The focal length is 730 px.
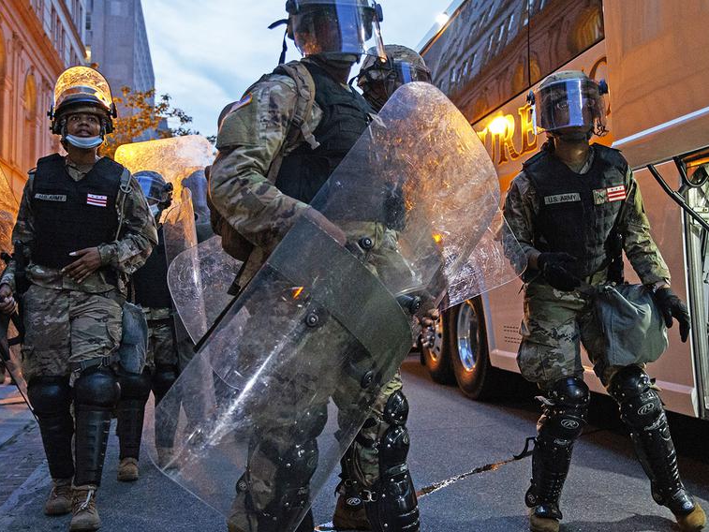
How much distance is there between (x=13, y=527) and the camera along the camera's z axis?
9.97ft

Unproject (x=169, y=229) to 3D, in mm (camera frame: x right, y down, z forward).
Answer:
(-1190, -238, 4627)

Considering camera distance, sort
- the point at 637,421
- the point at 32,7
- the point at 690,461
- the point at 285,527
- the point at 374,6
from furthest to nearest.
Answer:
the point at 32,7 > the point at 690,461 > the point at 637,421 > the point at 374,6 > the point at 285,527

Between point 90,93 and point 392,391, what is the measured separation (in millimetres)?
2145

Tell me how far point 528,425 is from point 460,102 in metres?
3.19

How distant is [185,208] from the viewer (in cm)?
447

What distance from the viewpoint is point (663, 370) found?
3.84m

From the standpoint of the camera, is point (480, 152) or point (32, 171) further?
point (32, 171)

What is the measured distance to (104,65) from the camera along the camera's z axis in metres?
65.3

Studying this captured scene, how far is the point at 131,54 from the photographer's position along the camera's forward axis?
66.2 metres

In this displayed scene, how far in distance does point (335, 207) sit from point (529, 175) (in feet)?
5.30

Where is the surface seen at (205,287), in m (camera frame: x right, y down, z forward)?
(-0.72, 0.10, 3.49)

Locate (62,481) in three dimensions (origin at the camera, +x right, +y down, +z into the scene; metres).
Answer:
(-1.34, 0.99, 3.30)

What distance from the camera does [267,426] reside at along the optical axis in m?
1.94

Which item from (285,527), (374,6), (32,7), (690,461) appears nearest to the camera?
(285,527)

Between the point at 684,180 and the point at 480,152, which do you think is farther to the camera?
the point at 684,180

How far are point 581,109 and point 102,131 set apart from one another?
229 centimetres

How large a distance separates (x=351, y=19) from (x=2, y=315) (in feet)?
6.94

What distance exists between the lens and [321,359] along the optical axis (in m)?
1.91

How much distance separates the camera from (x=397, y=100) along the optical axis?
7.04 feet

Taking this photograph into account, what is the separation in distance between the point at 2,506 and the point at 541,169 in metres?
2.95

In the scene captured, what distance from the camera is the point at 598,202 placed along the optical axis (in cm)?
324

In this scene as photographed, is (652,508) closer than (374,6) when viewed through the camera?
No
